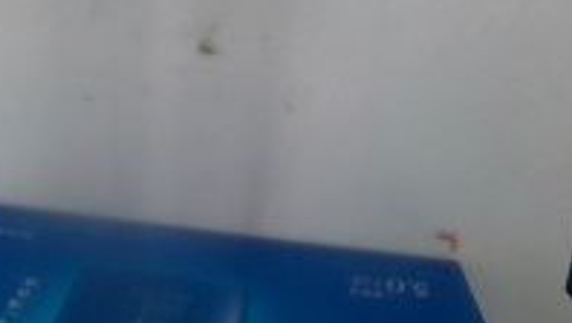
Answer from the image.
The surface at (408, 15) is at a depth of 10.0 inches.
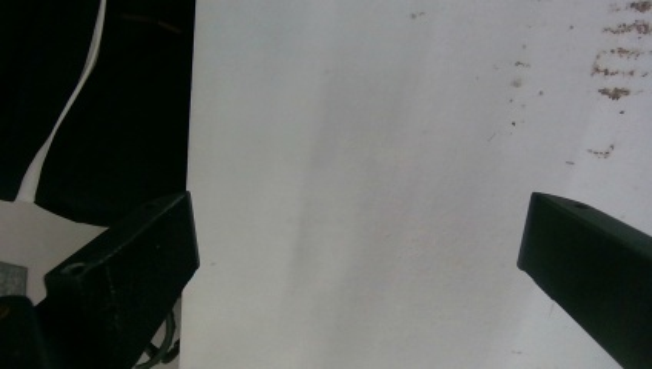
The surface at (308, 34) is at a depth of 7.2 inches.
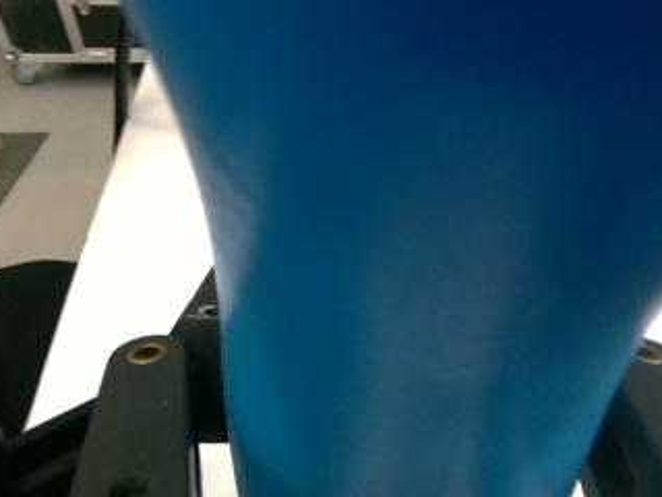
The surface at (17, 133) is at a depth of 60.1 inches.
